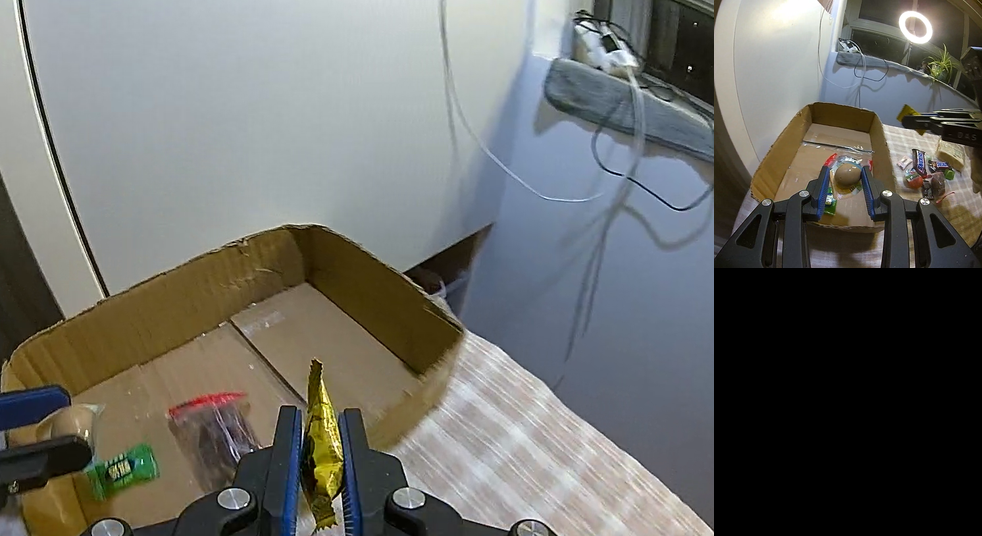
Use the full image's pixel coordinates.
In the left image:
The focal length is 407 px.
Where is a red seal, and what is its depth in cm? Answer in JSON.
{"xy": [209, 402], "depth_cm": 23.7}
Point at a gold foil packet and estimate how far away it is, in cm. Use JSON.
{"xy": [322, 441], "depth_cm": 10.0}
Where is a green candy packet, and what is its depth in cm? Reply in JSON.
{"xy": [125, 469], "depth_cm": 21.4}
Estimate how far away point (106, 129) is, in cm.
23.5
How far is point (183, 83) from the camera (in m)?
0.251
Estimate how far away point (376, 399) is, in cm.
26.2
